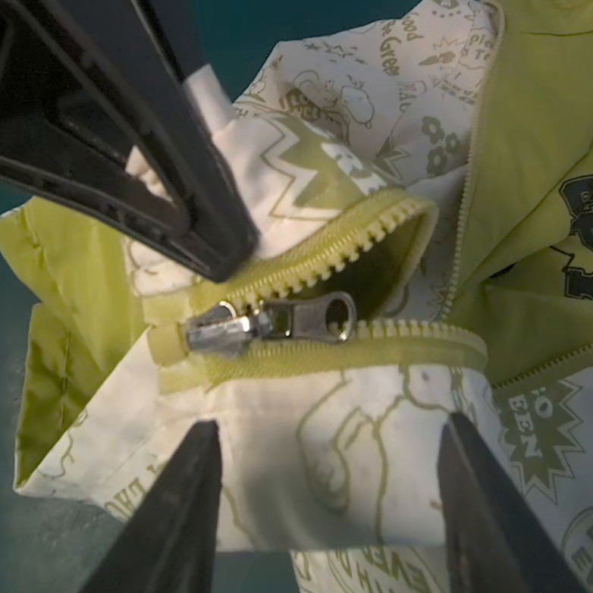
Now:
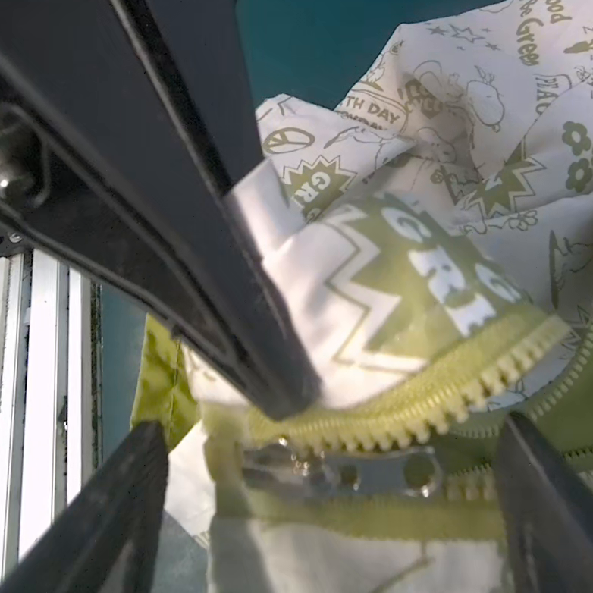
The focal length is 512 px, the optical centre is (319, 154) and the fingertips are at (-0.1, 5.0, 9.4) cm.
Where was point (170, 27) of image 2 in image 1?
out of view
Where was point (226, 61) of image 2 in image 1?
out of view
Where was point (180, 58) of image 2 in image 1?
out of view
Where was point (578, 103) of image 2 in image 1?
[433, 102]
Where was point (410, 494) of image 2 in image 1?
[330, 338]
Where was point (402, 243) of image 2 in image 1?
[315, 137]
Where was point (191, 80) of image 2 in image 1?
out of view
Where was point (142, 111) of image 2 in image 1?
[115, 6]
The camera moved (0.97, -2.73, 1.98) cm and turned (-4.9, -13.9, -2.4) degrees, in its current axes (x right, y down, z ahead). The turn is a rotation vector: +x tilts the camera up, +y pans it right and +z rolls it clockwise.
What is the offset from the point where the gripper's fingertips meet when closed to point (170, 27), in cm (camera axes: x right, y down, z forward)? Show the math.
Match in image 1: out of view, so can't triangulate
Depth ≈ 8.1 cm
Right of the camera = (x - centre x) × depth / focal length = (170 - 319) × 8.1 / 512 = -2.4 cm
Down from the camera = (y - centre y) × depth / focal length = (27 - 154) × 8.1 / 512 = -2.0 cm
Offset = (right, down, depth) - fingertips = (-2.4, -2.0, 8.1) - (-0.1, 5.0, 9.4) = (-2.3, -7.0, -1.3) cm
Would closing now pinch that exact spot? no
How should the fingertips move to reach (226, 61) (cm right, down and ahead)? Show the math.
Match in image 1: out of view, so can't triangulate
Depth ≈ 8.6 cm
Right of the camera = (x - centre x) × depth / focal length = (226 - 319) × 8.6 / 512 = -1.6 cm
Down from the camera = (y - centre y) × depth / focal length = (61 - 154) × 8.6 / 512 = -1.6 cm
Offset = (right, down, depth) - fingertips = (-1.6, -1.6, 8.6) - (-0.1, 5.0, 9.4) = (-1.5, -6.6, -0.8) cm
Would closing now pinch that exact spot? no
